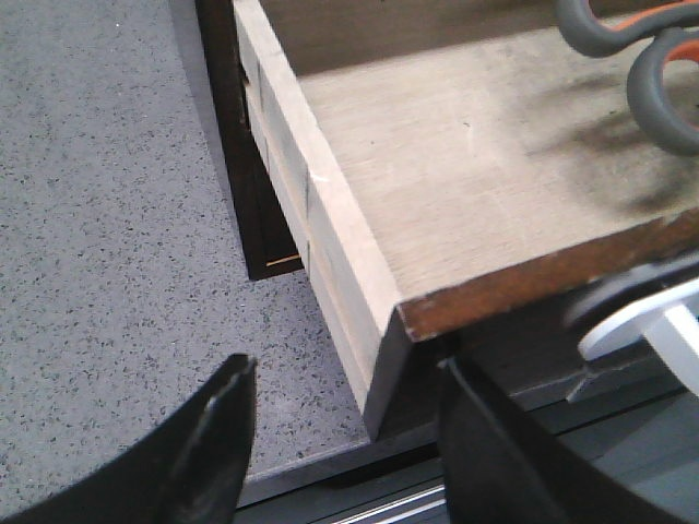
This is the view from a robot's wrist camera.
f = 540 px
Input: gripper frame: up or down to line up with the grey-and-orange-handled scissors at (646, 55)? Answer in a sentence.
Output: To aim directly at the grey-and-orange-handled scissors at (646, 55), the end effector must shift, in its own frame, up.
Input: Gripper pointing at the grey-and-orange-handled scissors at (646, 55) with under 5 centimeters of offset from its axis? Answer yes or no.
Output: no
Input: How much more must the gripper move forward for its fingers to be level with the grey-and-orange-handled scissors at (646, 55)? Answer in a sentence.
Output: The gripper's remaining advance to be level with the grey-and-orange-handled scissors at (646, 55) is 10.1 centimeters.
